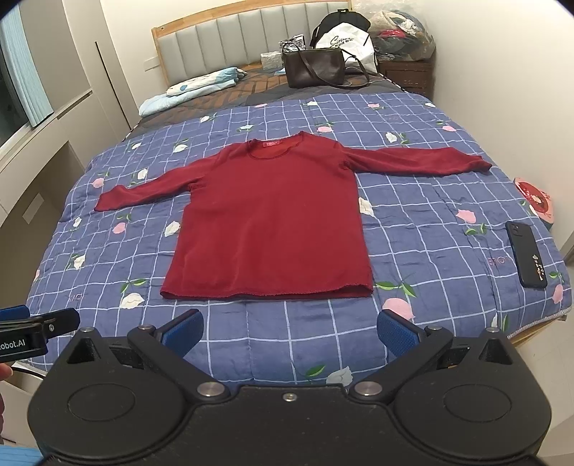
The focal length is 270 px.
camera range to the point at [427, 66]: 1.52 metres.
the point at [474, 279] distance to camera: 0.38 metres.
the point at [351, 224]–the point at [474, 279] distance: 0.25 metres.
